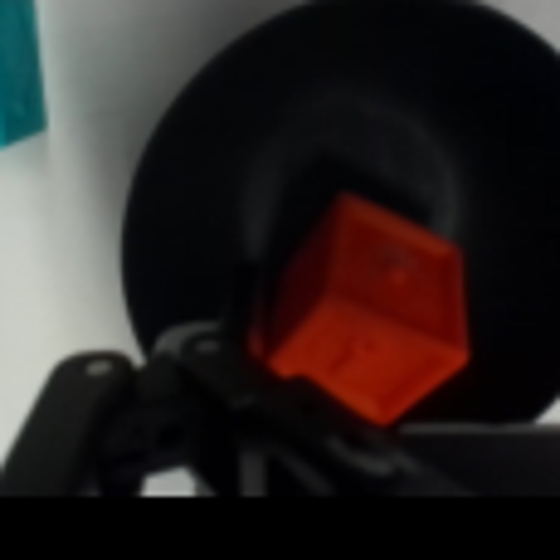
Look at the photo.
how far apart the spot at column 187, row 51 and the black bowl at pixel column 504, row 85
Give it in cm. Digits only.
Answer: 12.6
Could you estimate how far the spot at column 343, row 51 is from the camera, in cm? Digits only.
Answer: 21.8
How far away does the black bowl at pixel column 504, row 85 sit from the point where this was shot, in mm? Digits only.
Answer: 211
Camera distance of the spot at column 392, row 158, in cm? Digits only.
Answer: 25.0
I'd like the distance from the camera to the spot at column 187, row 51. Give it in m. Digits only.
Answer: 0.232
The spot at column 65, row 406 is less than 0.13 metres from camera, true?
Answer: Yes
